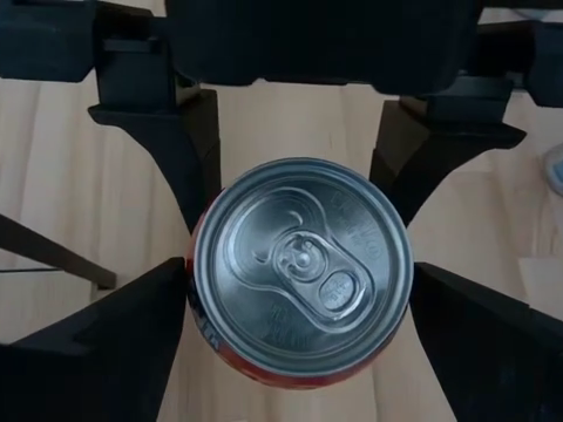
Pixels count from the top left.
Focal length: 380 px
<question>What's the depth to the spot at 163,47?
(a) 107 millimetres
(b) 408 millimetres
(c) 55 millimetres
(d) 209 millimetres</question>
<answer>(a)</answer>
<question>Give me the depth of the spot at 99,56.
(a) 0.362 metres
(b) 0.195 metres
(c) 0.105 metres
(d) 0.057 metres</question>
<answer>(c)</answer>
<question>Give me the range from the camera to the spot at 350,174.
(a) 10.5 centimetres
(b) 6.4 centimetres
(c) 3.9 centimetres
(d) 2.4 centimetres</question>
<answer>(a)</answer>
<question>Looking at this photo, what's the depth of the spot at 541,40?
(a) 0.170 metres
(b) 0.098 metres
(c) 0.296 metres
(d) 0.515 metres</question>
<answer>(b)</answer>
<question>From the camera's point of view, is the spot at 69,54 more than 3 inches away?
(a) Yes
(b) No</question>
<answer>(a)</answer>
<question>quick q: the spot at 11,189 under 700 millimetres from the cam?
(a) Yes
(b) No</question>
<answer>(a)</answer>
